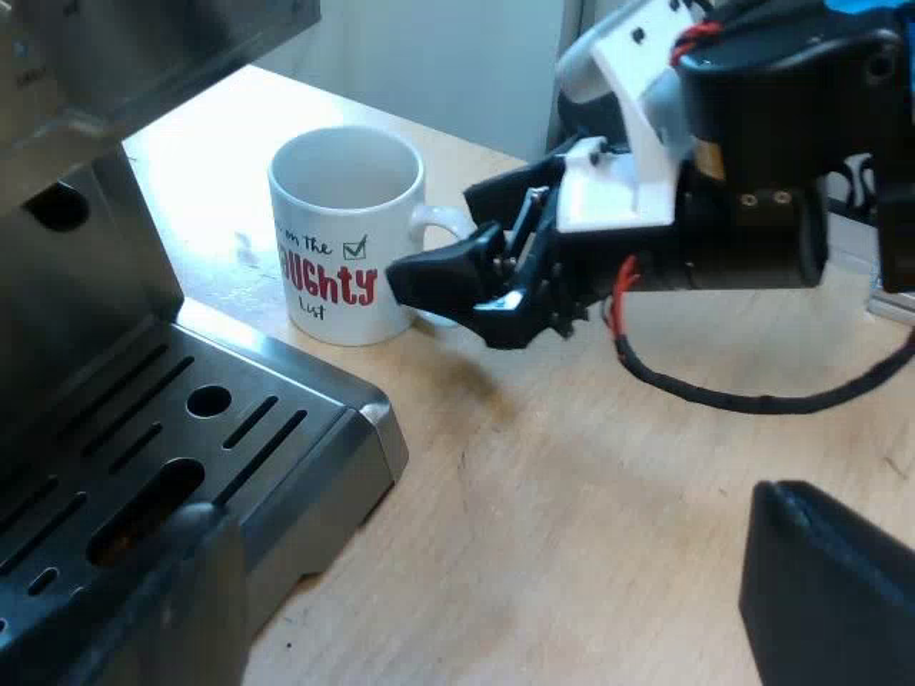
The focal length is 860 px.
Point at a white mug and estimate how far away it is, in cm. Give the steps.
Pixel: (343, 236)
Opposite edges: (359, 126), (391, 336)
Apparent span = sqrt((391 - 359)^2 + (336 - 126)^2) = 212 px
Physical span: about 11.6 cm
Distance from the camera = focal length * physical span / apparent span = 860 * 11.6 / 212 = 47.1 cm
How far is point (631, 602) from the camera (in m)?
0.39
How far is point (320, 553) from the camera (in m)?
0.37
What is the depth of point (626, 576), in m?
0.40
